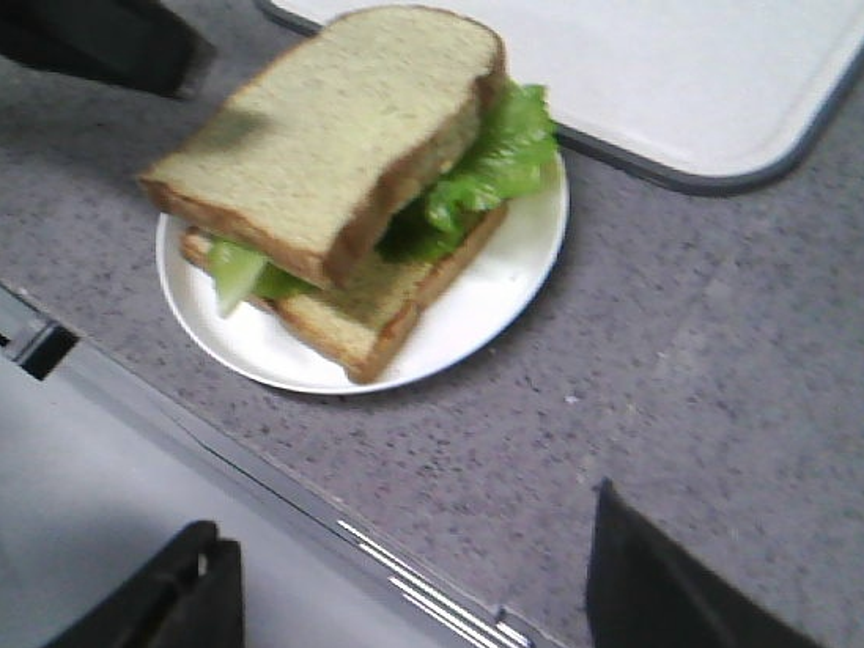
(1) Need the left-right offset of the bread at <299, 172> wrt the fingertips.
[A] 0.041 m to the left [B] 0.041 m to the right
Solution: A
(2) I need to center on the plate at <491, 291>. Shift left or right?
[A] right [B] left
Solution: A
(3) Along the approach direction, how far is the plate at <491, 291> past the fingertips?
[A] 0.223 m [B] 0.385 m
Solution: A
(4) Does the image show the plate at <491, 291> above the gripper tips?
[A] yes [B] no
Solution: A
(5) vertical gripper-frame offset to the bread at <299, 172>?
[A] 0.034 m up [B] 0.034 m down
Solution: A
